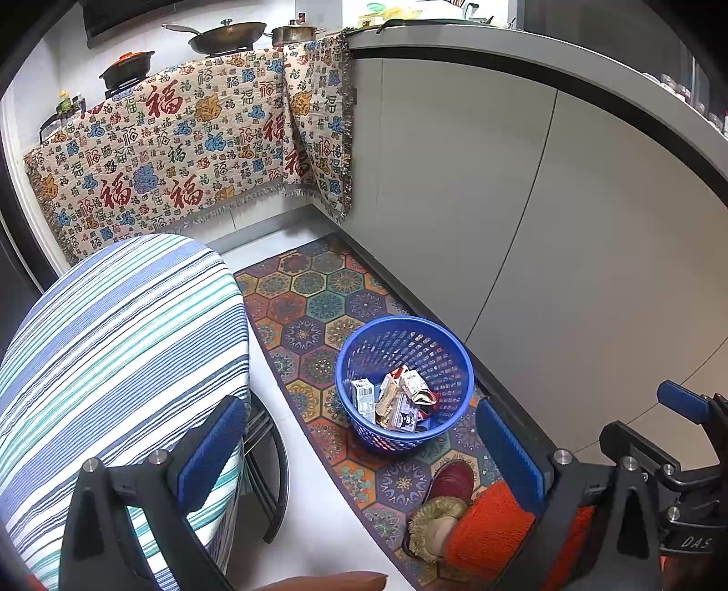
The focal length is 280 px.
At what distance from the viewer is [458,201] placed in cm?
52.7

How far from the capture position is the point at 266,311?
89.9cm

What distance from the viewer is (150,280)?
0.34 meters

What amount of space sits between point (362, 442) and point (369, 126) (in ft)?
2.69

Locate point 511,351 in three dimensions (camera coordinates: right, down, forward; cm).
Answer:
(35.1, 8.5, 57.7)

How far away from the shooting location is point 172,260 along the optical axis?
0.37 m

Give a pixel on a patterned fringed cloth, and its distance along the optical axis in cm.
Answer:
(182, 150), 66.7 cm

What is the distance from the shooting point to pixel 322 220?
1236 millimetres

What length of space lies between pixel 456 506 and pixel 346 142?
38.31 inches

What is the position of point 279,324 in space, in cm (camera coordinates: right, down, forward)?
(-25.8, 3.3, 86.6)

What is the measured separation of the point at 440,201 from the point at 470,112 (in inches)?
8.63

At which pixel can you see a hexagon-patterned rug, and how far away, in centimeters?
(319, 296), 94.7 centimeters

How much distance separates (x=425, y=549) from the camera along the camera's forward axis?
41.1cm

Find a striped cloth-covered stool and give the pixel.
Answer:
(114, 341)

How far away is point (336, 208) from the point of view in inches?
35.33

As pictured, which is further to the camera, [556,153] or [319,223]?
[319,223]

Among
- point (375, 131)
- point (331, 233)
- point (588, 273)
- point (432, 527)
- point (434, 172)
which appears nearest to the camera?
point (588, 273)

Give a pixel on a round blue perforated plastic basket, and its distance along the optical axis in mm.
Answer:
[360, 359], 603 mm

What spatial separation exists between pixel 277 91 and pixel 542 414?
127.0 centimetres

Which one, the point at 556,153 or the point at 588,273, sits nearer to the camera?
the point at 556,153

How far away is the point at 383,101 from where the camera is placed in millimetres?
535
